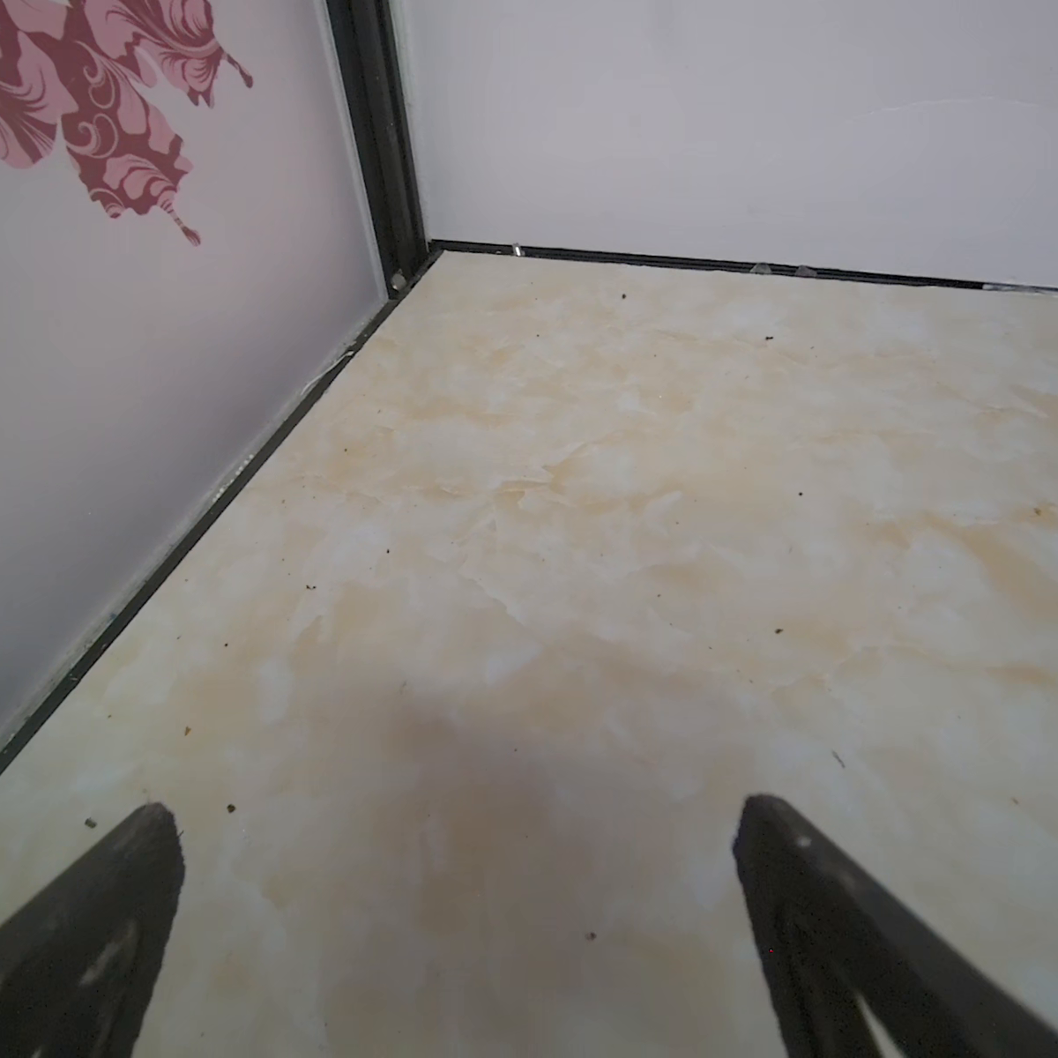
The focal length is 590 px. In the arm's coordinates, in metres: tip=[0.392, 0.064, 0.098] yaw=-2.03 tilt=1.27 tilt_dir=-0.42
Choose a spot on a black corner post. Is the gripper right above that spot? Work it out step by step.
Black corner post: pixel (376, 137)
Where the gripper would land: (491, 970)
Error right in the picture ≈ -0.051 m
Error up in the picture ≈ 0.444 m
Picture right, in the arm's axes = (cos(yaw), sin(yaw)) = (cos(-2.03), sin(-2.03)) = (-0.443, -0.896)
Picture up, in the arm's axes = (-sin(yaw), cos(yaw)) = (0.896, -0.443)
Move = error right × picture right + error up × picture up = -0.051 × (-0.443, -0.896) + 0.444 × (0.896, -0.443) = (0.420, -0.151) m
Target = tip + move = (0.392, 0.064) + (0.420, -0.151) = (0.812, -0.087) m
Distance to move = √(0.420² + (-0.151)²) = 0.446 m
Lined up (within 0.02 m)? 0.446 ≥ 0.02, so no
